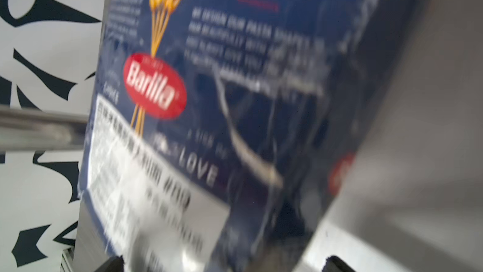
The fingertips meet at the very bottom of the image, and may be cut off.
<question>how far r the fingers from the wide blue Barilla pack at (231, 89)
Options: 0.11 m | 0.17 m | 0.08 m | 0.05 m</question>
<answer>0.08 m</answer>
